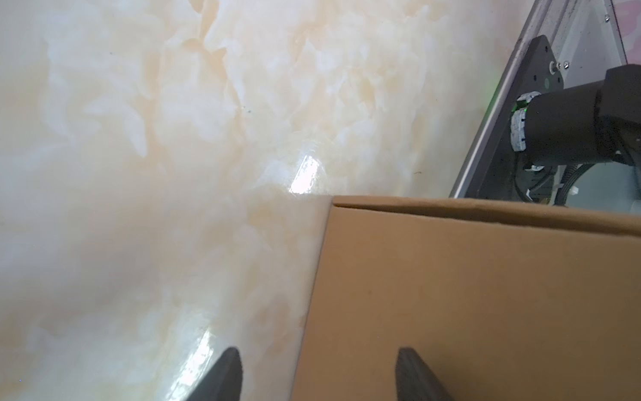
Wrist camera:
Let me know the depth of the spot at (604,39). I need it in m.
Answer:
0.41 meters
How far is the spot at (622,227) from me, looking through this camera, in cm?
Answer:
7 centimeters
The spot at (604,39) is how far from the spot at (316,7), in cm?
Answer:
48 centimeters
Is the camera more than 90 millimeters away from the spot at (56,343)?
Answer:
yep
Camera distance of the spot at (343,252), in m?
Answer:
0.15 meters
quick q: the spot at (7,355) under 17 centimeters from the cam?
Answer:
yep
